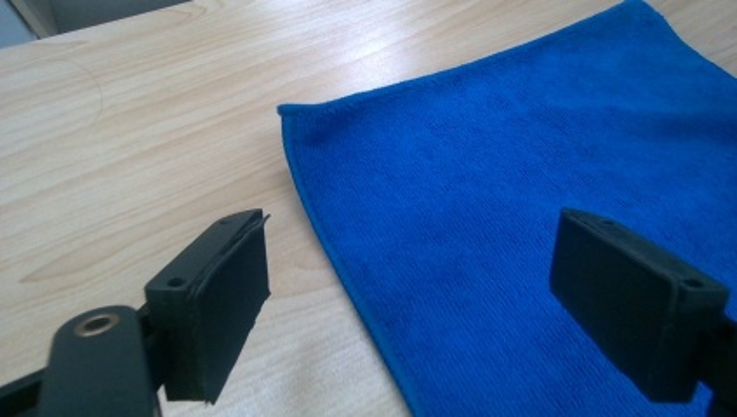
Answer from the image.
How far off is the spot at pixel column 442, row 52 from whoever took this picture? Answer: 0.260m
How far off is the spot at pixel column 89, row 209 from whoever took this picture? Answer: 0.180m
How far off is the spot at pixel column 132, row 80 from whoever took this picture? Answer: 0.231m
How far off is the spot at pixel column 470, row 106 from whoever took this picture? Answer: 0.227m
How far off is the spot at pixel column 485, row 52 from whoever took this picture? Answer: 0.262m
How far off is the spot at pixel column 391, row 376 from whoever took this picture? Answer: 0.144m
